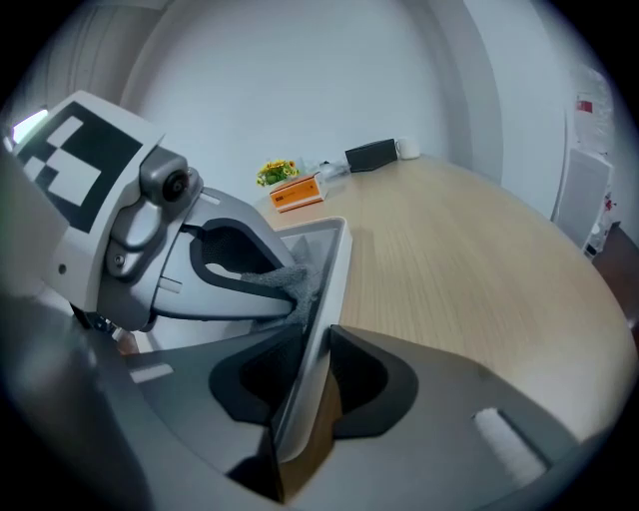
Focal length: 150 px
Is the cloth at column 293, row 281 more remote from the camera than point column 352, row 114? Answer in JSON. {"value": false}
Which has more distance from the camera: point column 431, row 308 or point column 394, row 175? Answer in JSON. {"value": "point column 394, row 175"}
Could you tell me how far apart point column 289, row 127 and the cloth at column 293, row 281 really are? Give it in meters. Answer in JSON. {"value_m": 0.919}
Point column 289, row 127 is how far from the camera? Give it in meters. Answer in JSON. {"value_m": 0.672}
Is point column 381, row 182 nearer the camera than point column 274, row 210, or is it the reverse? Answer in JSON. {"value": "point column 381, row 182"}
